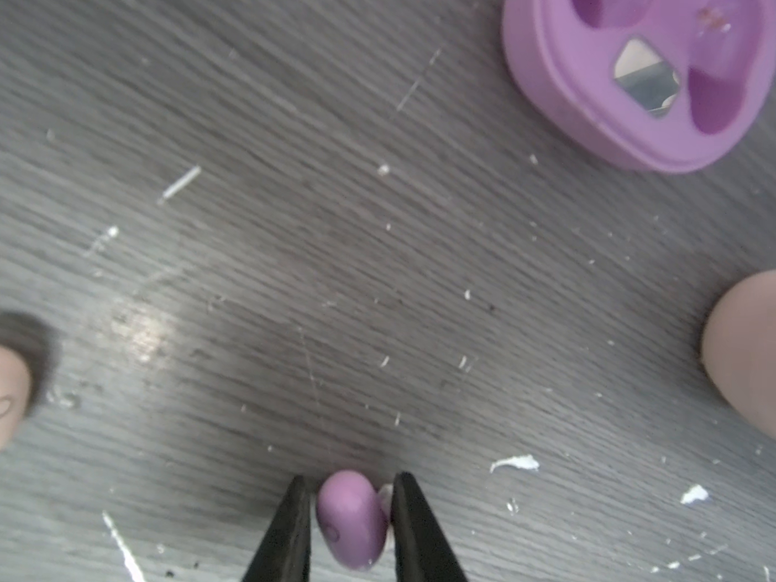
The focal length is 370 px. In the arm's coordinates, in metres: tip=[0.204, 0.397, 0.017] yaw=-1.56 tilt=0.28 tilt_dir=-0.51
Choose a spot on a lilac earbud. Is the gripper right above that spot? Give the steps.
Lilac earbud: at (350, 515)
Where the gripper would land: (350, 492)
Error right in the image: about 0.000 m
Error up in the image: about -0.003 m
Image right, in the arm's axes = (cos(yaw), sin(yaw)) = (cos(-1.56), sin(-1.56)) = (0.011, -1.000)
Image up, in the arm's axes = (-sin(yaw), cos(yaw)) = (1.000, 0.011)
Move = error right * image right + error up * image up = 0.000 * (0.011, -1.000) + (-0.003) * (1.000, 0.011) = (-0.003, 0.000) m
Target = tip + move = (0.204, 0.397) + (-0.003, 0.000) = (0.201, 0.397) m
Distance to move = sqrt((-0.003)^2 + 0.000^2) = 0.003 m
Lined up (within 0.02 m)? 0.003 < 0.02, so yes
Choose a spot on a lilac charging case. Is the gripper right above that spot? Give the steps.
Lilac charging case: at (645, 31)
Where the gripper would land: (350, 492)
Error right in the image: about 0.054 m
Error up in the image: about 0.096 m
Image right, in the arm's axes = (cos(yaw), sin(yaw)) = (cos(-1.56), sin(-1.56)) = (0.011, -1.000)
Image up, in the arm's axes = (-sin(yaw), cos(yaw)) = (1.000, 0.011)
Move = error right * image right + error up * image up = 0.054 * (0.011, -1.000) + 0.096 * (1.000, 0.011) = (0.097, -0.053) m
Target = tip + move = (0.204, 0.397) + (0.097, -0.053) = (0.301, 0.344) m
Distance to move = sqrt(0.097^2 + (-0.053)^2) = 0.111 m
Lined up (within 0.02 m)? 0.111 >= 0.02, so no
